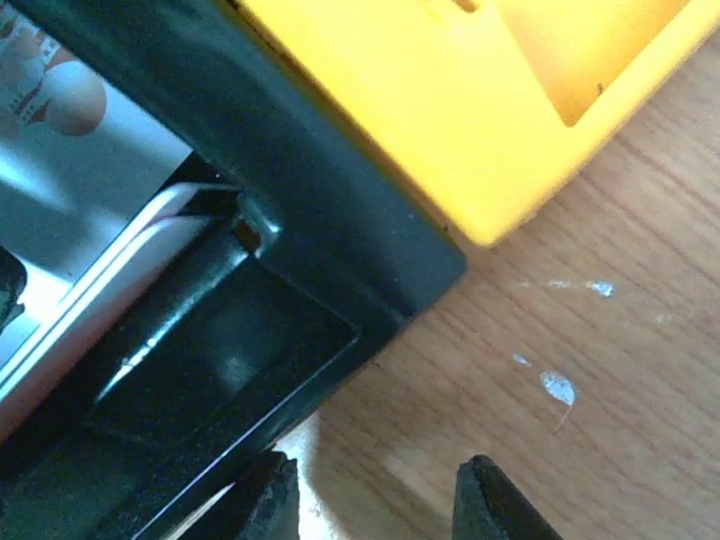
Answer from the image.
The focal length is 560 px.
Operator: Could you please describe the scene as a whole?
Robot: A black plastic holder or tray with pale, flat items inside it occupies the left side of the view, and a yellow plastic object lies next to it at the top. Both are on a brown wood-grain surface with a few whitish marks. Two dark gripper tips are visible along the bottom edge.
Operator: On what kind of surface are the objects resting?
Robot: A brown wood-grain surface.
Operator: The point located at column 17, row 130 — depth (inches)? Round it.
Robot: 4
Operator: Could you tell me how far apart the spot at column 266, row 525 and the spot at column 93, row 152 really are (inches)? Round it.
Robot: 3
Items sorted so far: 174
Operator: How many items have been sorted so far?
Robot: So far, 174 items have been sorted.
Operator: How far apart are the point located at column 17, row 130 and the spot at column 155, row 367 in real space, point to point (inches)? Round it.
Robot: 2
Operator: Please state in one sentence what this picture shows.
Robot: The picture shows a close view of a glossy black plastic object beside a yellow plastic object, with two dark gripper tips at the bottom edge.
